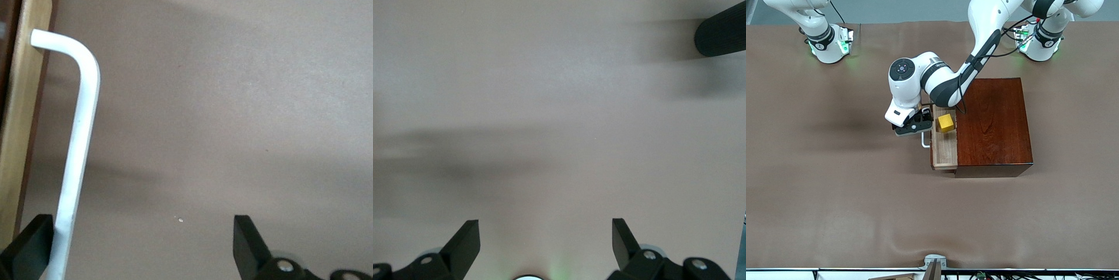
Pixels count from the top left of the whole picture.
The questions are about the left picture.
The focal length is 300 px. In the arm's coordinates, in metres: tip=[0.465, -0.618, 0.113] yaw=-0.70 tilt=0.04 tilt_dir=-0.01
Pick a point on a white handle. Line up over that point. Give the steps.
White handle: at (78, 152)
Spot straight below the gripper: (149, 174)
Offset right in the picture ≈ -0.026 m
Offset up in the picture ≈ 0.050 m
Picture right, in the arm's axes = (cos(yaw), sin(yaw)) = (cos(-0.70), sin(-0.70)) = (0.765, -0.644)
Picture up, in the arm's axes = (-sin(yaw), cos(yaw)) = (0.644, 0.765)
Move = offset right × picture right + offset up × picture up = -0.026 × (0.765, -0.644) + 0.050 × (0.644, 0.765) = (0.012, 0.055) m
New position = tip + move = (0.465, -0.618) + (0.012, 0.055) = (0.477, -0.563) m
Distance to move = √(0.012² + 0.055²) = 0.056 m
Already lined up (within 0.02 m)? 0.056 ≥ 0.02, so no
